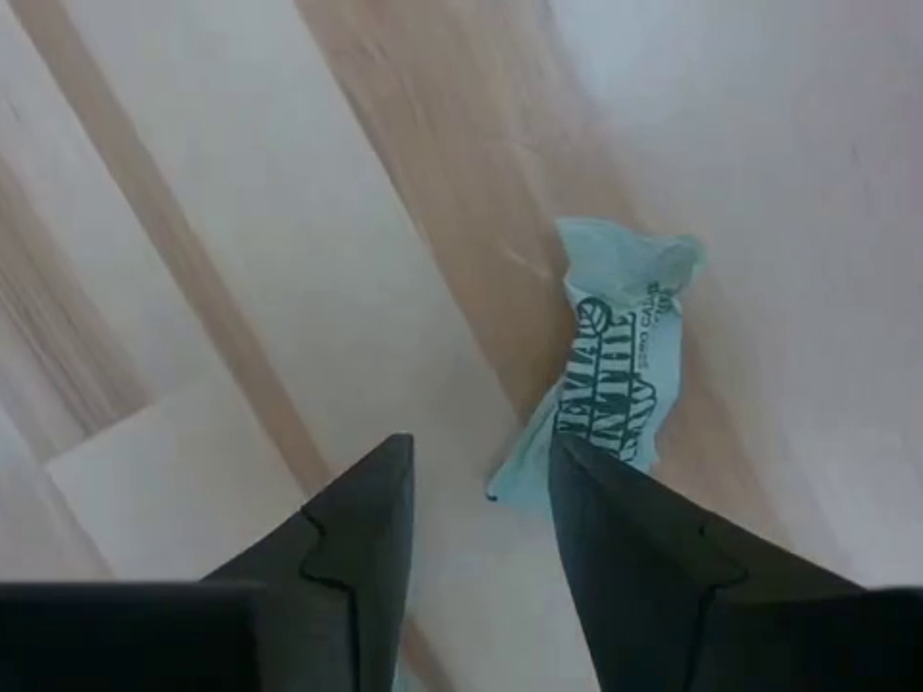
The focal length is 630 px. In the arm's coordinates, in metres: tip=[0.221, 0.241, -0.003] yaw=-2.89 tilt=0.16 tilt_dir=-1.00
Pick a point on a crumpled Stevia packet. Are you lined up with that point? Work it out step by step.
Crumpled Stevia packet: at (610, 377)
Going straight down, the gripper lands at: (481, 433)
Gap right in the picture: about 0.023 m
Gap up in the picture: about 0.013 m
Picture right, in the arm's axes = (cos(yaw), sin(yaw)) = (cos(-2.89), sin(-2.89)) = (-0.969, -0.249)
Picture up, in the arm's axes = (-sin(yaw), cos(yaw)) = (0.249, -0.969)
Move = gap right * picture right + gap up * picture up = 0.023 * (-0.969, -0.249) + 0.013 * (0.249, -0.969) = (-0.019, -0.018) m
Target = tip + move = (0.221, 0.241) + (-0.019, -0.018) = (0.202, 0.223) m
Distance to move = sqrt((-0.019)^2 + (-0.018)^2) = 0.026 m
Lined up (within 0.02 m)? 0.026 >= 0.02, so no
